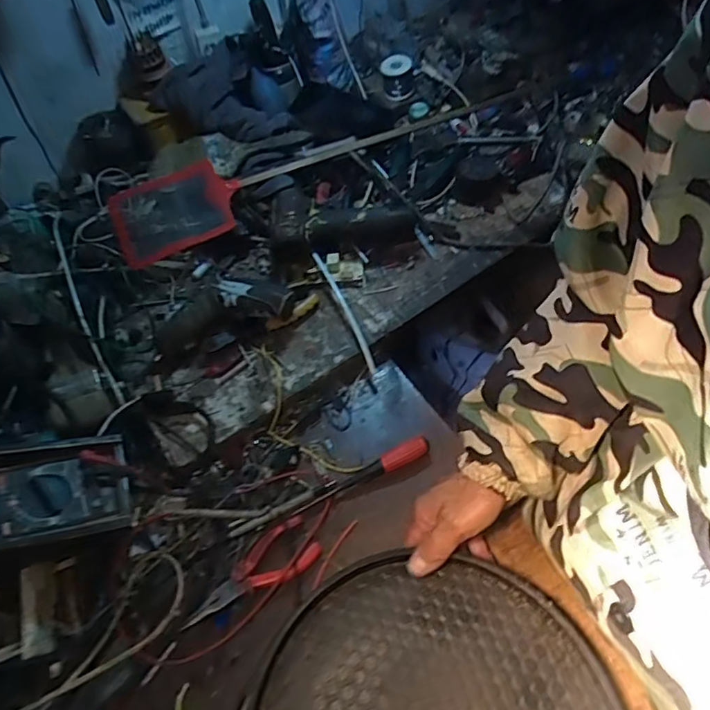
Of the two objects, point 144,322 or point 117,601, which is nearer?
point 117,601

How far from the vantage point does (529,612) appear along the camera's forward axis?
18.86 inches

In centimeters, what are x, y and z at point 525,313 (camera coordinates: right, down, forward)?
(36.1, -8.8, 112.8)

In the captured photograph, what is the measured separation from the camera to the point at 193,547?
0.563 meters

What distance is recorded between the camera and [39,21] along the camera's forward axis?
71.5 cm

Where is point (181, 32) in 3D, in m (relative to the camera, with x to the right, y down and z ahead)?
(-0.293, -0.546, 0.887)

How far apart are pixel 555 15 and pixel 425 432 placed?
2.728 feet

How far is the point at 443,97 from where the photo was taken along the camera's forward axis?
0.929 metres

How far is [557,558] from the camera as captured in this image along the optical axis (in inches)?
17.93

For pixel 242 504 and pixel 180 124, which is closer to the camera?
pixel 242 504

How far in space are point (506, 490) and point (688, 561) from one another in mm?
151

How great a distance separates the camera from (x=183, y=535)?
22.50 inches

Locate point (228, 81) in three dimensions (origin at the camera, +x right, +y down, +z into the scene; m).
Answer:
(-0.201, -0.434, 0.835)

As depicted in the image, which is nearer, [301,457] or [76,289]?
[301,457]

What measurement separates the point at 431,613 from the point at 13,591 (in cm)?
39.5

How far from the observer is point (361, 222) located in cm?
71.2

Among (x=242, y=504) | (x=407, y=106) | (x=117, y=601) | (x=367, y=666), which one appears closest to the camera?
(x=367, y=666)

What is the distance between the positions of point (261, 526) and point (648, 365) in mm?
412

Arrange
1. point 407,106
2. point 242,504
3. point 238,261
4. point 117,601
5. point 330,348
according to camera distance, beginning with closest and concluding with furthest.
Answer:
point 117,601
point 242,504
point 330,348
point 238,261
point 407,106

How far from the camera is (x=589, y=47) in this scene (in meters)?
1.004

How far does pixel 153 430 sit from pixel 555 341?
1.460 ft

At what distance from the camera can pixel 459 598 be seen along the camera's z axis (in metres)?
0.489

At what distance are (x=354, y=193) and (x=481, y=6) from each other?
601 millimetres
